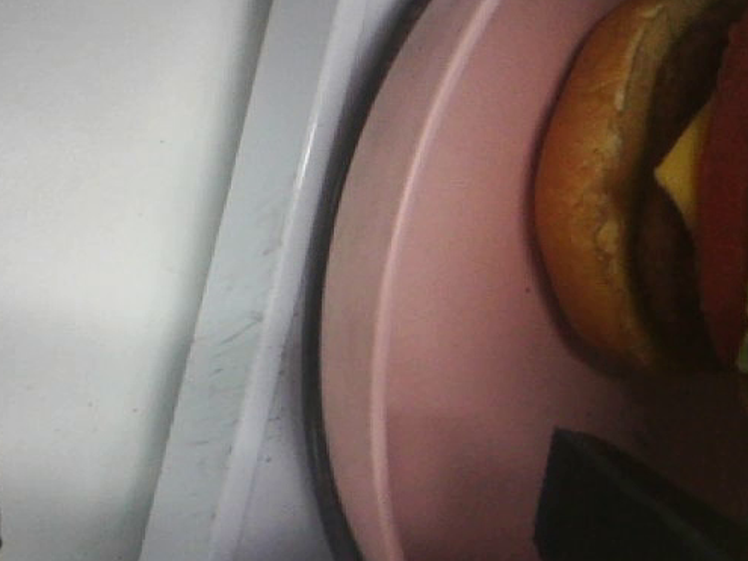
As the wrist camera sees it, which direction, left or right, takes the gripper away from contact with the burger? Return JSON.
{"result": "left"}
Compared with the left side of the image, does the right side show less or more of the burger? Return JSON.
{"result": "more"}
